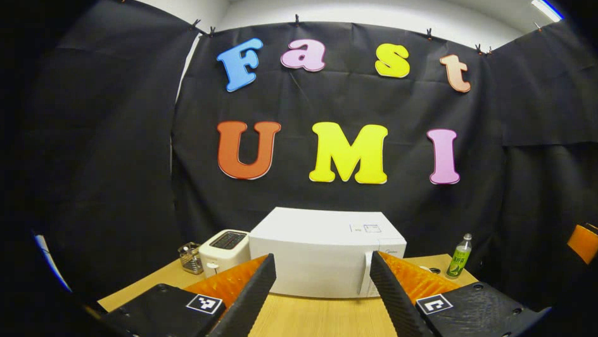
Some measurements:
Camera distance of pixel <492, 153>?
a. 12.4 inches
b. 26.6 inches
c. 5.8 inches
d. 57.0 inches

b

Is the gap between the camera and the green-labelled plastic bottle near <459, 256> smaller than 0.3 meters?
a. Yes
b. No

b

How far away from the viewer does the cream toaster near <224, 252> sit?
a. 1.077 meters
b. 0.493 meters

b

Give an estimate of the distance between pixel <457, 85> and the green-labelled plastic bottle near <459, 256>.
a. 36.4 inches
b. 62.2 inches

a

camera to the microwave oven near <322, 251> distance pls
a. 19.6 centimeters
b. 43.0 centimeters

b

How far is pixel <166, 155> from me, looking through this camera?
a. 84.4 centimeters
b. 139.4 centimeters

a

